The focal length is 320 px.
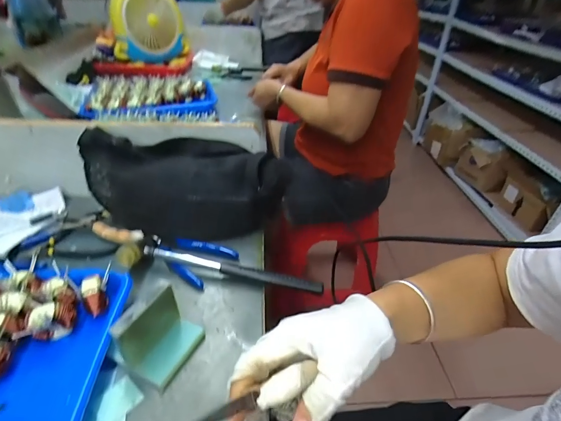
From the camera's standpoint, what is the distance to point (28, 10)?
3.557 ft

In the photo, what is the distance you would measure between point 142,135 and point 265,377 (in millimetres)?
389

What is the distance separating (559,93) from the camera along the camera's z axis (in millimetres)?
1389

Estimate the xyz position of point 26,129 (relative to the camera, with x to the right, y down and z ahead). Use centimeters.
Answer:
(-37.3, -11.8, 47.3)

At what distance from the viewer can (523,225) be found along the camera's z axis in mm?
1651

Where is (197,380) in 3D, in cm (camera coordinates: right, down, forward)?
(-7.8, 15.9, 30.1)

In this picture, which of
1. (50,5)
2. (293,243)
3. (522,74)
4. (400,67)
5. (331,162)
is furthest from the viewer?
(522,74)

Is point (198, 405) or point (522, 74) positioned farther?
point (522, 74)

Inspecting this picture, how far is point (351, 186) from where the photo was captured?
0.868m

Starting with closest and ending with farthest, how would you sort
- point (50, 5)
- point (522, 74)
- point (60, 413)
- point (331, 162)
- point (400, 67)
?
point (60, 413) → point (400, 67) → point (331, 162) → point (50, 5) → point (522, 74)

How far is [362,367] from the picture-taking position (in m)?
0.219

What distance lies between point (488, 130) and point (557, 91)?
472mm

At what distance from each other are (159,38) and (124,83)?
627 mm

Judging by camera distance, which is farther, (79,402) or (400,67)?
(400,67)

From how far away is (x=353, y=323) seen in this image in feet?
0.817

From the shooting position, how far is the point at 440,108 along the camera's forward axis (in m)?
2.204

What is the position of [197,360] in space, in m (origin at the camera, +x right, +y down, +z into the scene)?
(-0.082, 0.148, 0.319)

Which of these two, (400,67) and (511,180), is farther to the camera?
(511,180)

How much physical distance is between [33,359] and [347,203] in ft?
2.490

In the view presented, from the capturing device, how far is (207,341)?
0.336 metres

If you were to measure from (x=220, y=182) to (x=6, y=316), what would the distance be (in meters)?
0.264

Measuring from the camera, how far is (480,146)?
1848mm

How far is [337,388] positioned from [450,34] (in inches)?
93.77
